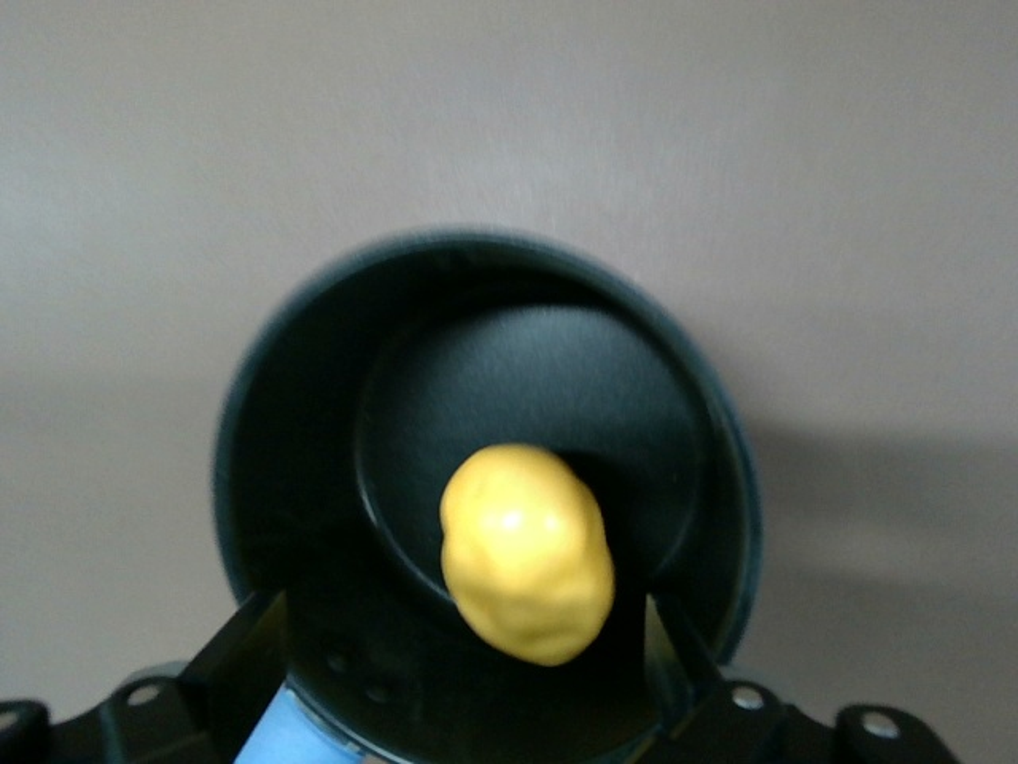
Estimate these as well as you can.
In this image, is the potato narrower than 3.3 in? yes
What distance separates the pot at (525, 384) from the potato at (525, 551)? 2.8 in
